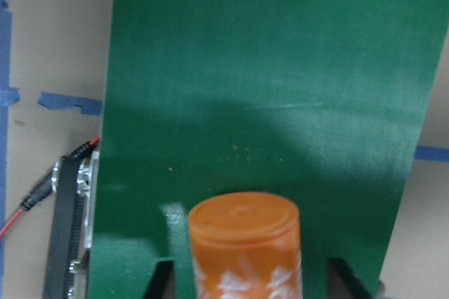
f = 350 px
- Q: in the gripper's frame, how should the end effector translate to align with the orange cylinder, in m?
= 0.003 left / 0.027 up
- How far off is the orange cylinder from whoever took this picture, in m?
= 0.137
